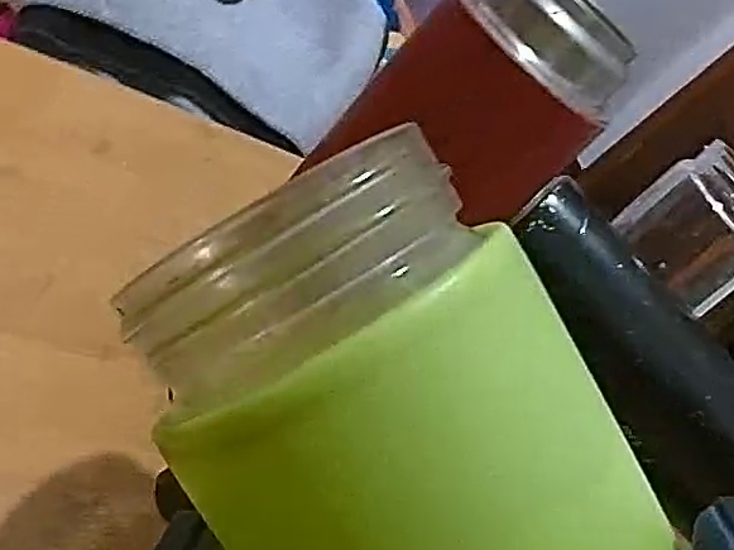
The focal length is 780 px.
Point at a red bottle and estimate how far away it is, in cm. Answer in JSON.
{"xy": [508, 79], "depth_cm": 19.8}
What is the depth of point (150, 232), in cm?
22.2
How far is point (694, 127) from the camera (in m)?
2.48
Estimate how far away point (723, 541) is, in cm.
10.1
